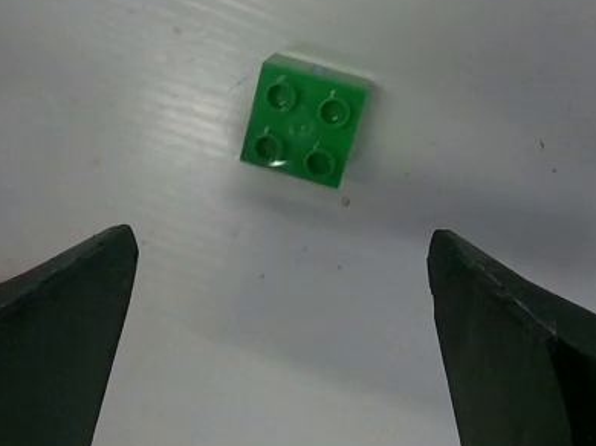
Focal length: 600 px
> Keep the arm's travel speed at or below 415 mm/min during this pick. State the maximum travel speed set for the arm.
415 mm/min
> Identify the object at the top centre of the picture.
It is a green toy building brick with four studs.
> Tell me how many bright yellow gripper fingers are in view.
Two, but they're black, not yellow.
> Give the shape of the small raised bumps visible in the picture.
Round
> Estimate the real-world distance between point (x=51, y=332) and point (x=560, y=133). I need it in inches. Roughly is fine. Digits only.
6
